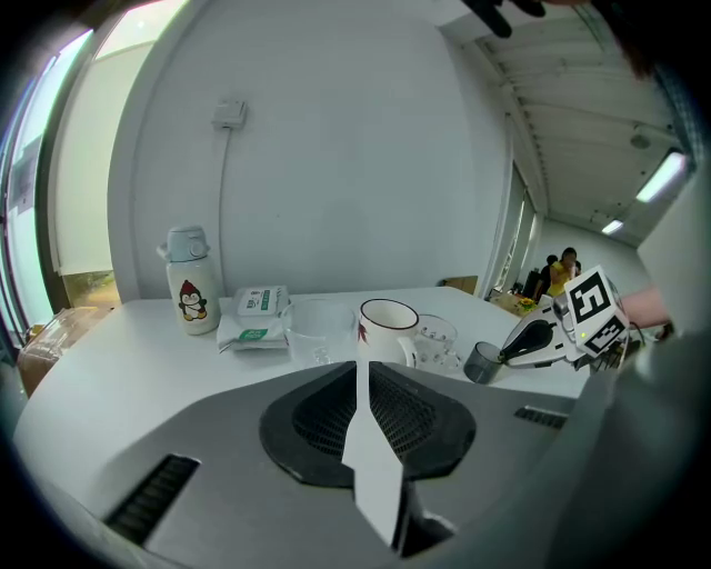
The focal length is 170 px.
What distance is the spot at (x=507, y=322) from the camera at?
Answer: Roughly 15.8 in.
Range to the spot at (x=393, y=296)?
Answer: Depth: 19.6 in.
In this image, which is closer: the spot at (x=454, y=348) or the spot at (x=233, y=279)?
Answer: The spot at (x=454, y=348) is closer.
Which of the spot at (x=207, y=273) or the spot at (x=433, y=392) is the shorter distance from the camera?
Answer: Closer: the spot at (x=433, y=392)
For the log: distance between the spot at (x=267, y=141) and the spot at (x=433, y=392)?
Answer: 23.5 in or so.
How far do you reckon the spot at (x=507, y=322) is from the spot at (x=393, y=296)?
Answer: ~14.4 in
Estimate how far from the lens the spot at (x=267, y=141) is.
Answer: About 13.7 in from the camera.
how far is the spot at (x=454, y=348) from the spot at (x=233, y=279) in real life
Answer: I get 23.6 in.
